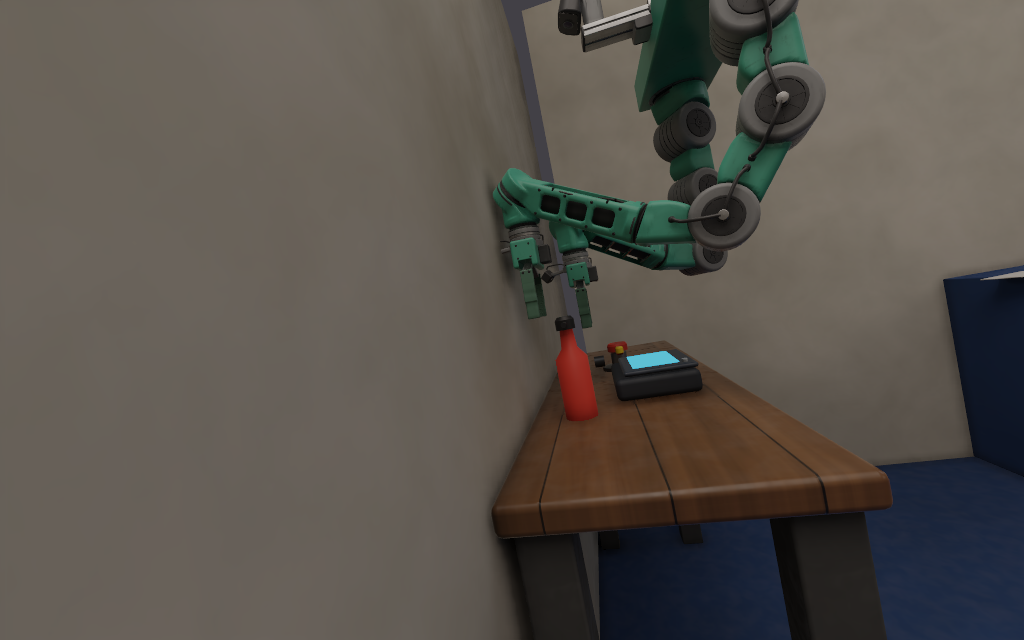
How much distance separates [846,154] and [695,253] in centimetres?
131.6

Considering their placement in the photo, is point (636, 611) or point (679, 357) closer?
point (679, 357)

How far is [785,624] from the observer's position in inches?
42.64

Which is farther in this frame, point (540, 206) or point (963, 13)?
point (963, 13)

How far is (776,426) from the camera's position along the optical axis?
1.744 feet

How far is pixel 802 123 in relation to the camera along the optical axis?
0.556 metres

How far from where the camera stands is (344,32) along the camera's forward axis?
1.105ft

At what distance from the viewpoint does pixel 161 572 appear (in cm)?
13.8

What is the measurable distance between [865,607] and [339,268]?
594 millimetres

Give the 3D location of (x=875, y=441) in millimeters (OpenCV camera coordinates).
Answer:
(1594, 533, 1763)

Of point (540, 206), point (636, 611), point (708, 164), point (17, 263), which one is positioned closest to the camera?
point (17, 263)

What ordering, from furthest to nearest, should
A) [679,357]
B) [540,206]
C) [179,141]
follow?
[679,357]
[540,206]
[179,141]

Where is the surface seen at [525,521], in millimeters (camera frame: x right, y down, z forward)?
(15, 226, 450)

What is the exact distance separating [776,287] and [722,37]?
59.41 inches

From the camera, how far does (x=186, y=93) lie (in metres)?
0.182

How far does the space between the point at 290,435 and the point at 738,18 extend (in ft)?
2.457

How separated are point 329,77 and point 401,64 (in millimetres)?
186

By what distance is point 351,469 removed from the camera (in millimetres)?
244

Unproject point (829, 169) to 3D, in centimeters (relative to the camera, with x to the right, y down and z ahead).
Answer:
(137.4, -65.1, 174.0)

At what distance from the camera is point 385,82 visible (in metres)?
0.400

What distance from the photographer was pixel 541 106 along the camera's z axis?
1967 mm

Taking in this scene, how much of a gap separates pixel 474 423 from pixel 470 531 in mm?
113

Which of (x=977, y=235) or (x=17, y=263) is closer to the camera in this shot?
(x=17, y=263)
